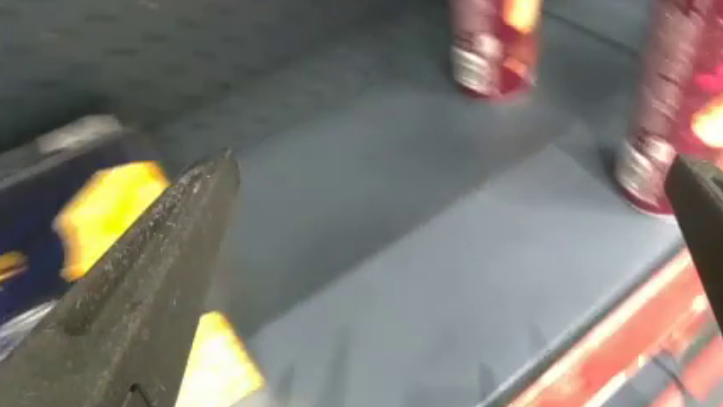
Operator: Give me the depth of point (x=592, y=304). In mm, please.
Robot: approx. 322 mm
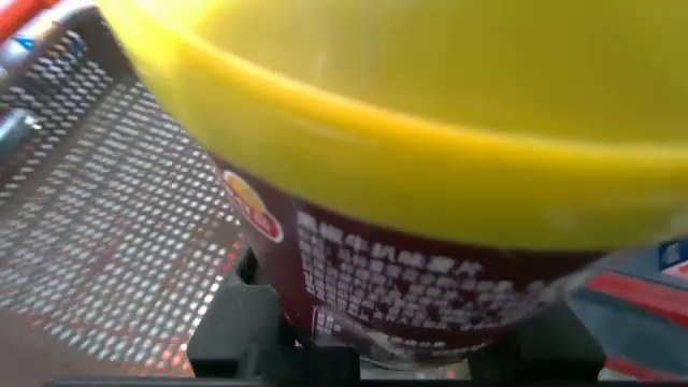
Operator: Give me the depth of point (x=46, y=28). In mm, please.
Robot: approx. 345 mm
